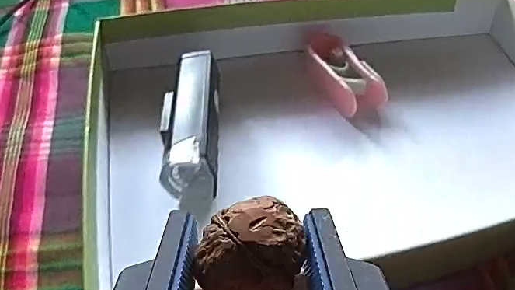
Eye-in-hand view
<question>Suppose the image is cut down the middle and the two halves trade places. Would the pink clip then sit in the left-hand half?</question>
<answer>yes</answer>
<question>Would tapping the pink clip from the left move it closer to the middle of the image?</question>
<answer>no</answer>
